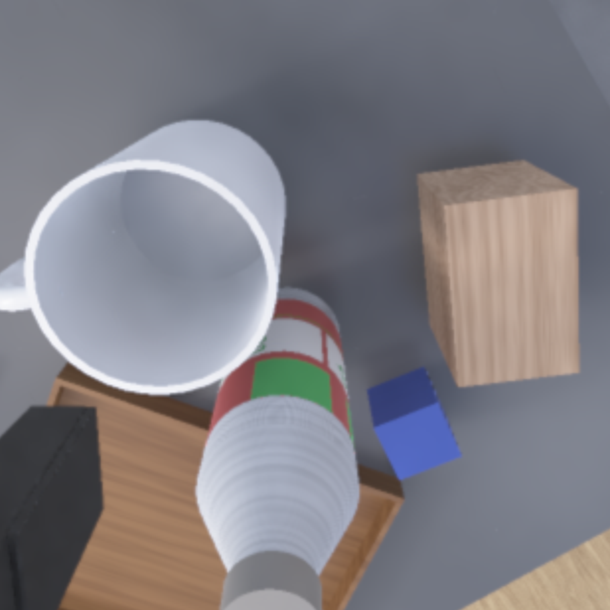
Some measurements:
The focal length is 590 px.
[request] Is the bottle near (279, 484) or the mug near (158, 259) the nearer one?
[reply] Between the bottle near (279, 484) and the mug near (158, 259), the one that comes first in depth is the bottle.
[request] Is the tray near (168, 547) or the block near (502, 271) the nearer one?
[reply] Between the tray near (168, 547) and the block near (502, 271), the one that comes first in depth is the block.
[request] Is the point at (494, 488) or the point at (265, 208) the nearer one?
[reply] Between the point at (494, 488) and the point at (265, 208), the one that comes first in depth is the point at (265, 208).
